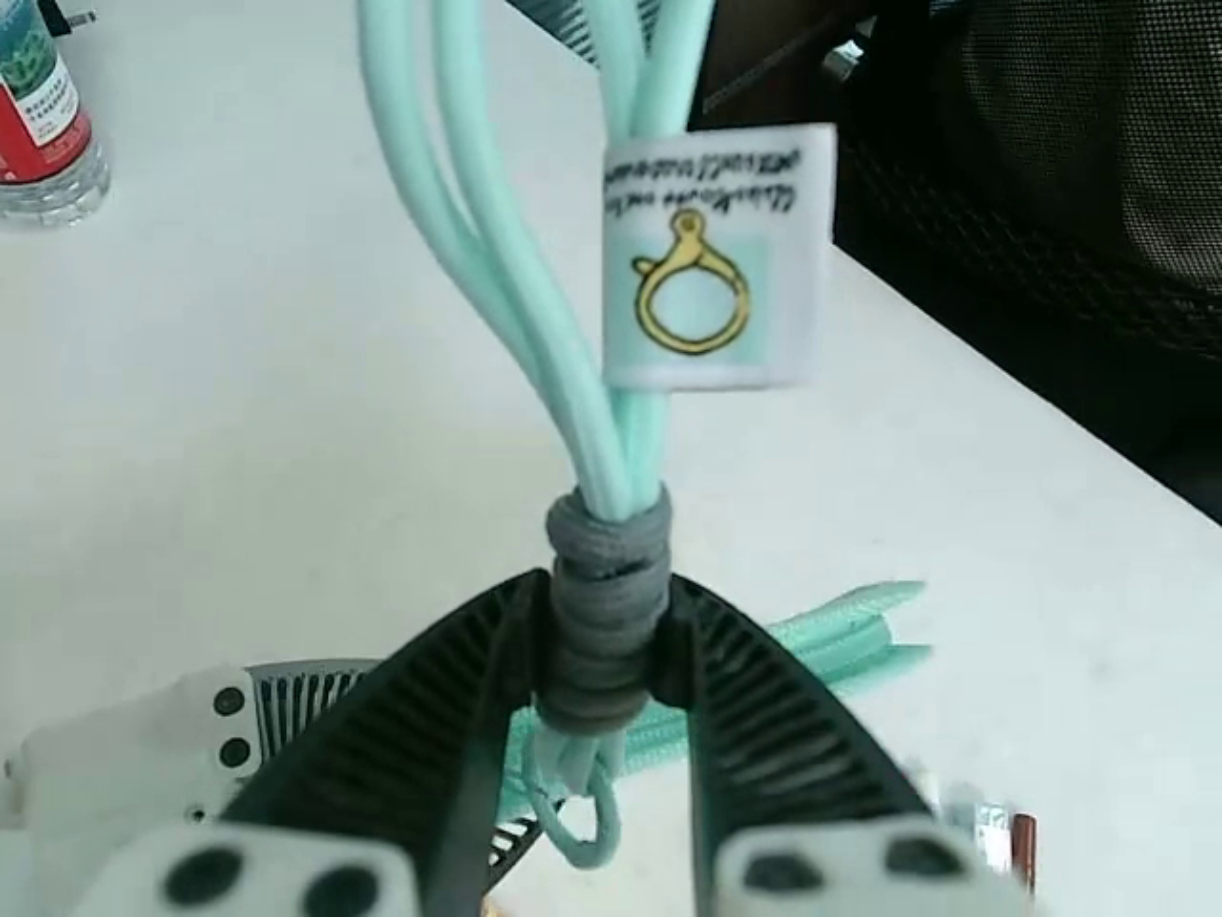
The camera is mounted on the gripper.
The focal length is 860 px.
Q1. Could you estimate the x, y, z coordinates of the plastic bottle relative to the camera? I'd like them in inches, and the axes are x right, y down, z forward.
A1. (-9.8, -5.0, 14.6)

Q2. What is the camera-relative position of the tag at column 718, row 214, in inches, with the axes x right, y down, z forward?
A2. (0.4, -1.2, 4.1)

